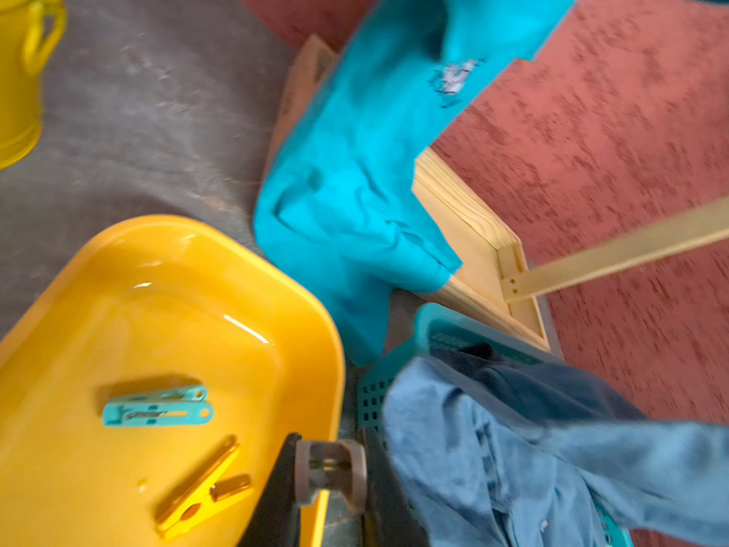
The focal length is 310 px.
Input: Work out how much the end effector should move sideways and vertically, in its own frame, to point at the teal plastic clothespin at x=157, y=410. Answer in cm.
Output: left: 9.8 cm; down: 5.7 cm
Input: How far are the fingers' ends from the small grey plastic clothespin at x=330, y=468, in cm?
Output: approx. 2.0 cm
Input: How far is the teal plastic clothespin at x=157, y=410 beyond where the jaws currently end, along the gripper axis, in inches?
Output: approx. 2.4 in
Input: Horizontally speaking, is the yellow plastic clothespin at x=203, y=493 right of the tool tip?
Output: nope
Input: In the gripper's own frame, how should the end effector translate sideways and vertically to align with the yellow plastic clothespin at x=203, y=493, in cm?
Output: left: 7.4 cm; down: 10.2 cm
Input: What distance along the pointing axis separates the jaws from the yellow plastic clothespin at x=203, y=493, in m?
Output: approx. 0.043 m
